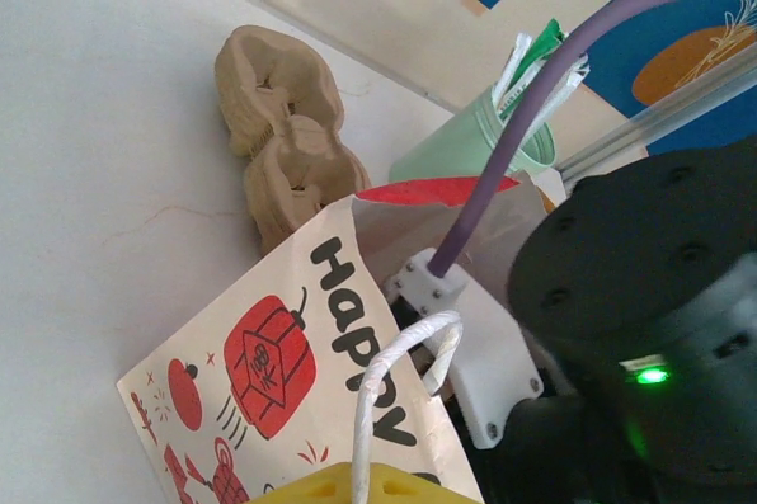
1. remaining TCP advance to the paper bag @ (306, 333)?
I'd say 0.091 m.
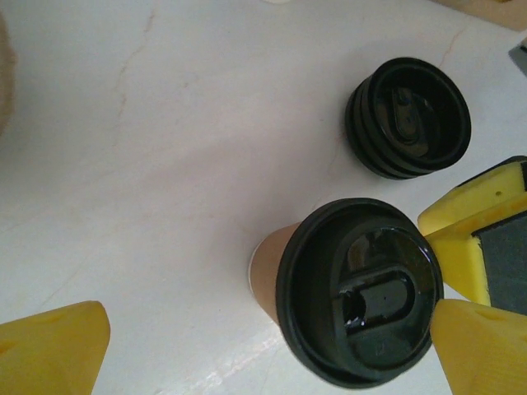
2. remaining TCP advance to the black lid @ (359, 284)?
I'd say 0.038 m.
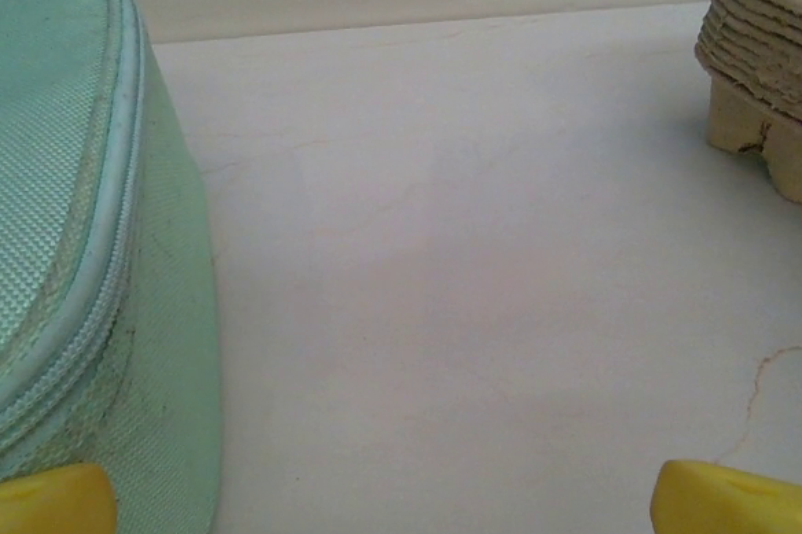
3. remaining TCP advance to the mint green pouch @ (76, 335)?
I'd say 0.011 m.
